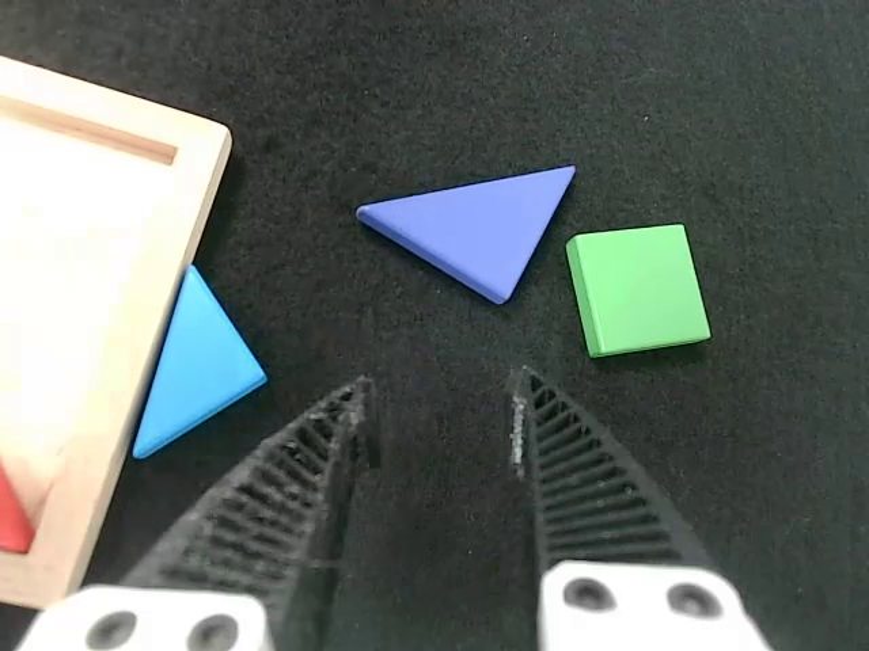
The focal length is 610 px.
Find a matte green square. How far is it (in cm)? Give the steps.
Pixel: (636, 289)
Endpoints: (576, 302), (695, 275)
Apparent span = √((695 - 576)² + (302 - 275)²) = 122 px
Actual span ≈ 3.6 cm
Distance = focal length × actual span / apparent span = 610 × 3.6 / 122 = 18.0 cm
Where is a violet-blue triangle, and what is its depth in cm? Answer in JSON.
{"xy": [475, 229], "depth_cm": 17.2}
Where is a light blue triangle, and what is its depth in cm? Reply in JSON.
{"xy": [190, 361], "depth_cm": 14.9}
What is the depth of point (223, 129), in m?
0.164
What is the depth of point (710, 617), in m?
0.076
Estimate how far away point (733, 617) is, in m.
0.075
